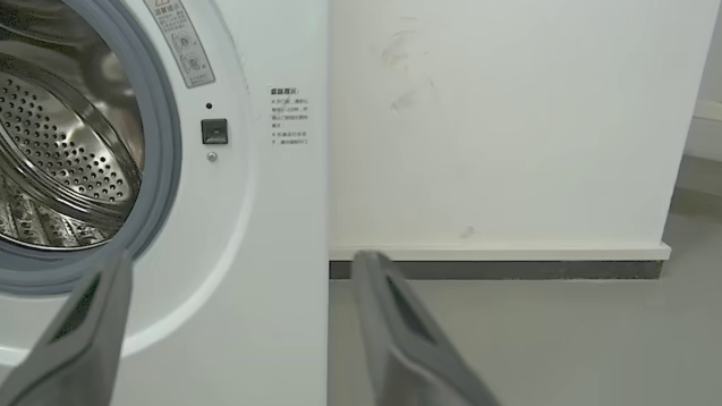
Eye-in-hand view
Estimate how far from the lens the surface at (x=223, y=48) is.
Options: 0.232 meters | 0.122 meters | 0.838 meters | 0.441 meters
0.441 meters

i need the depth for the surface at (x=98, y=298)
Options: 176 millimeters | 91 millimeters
91 millimeters

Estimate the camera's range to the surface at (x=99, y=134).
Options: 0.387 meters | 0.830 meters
0.830 meters

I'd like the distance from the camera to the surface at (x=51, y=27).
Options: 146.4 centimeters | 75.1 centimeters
75.1 centimeters

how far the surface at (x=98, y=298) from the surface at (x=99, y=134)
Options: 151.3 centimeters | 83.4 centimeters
83.4 centimeters

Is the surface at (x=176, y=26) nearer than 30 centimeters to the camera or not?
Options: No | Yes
No

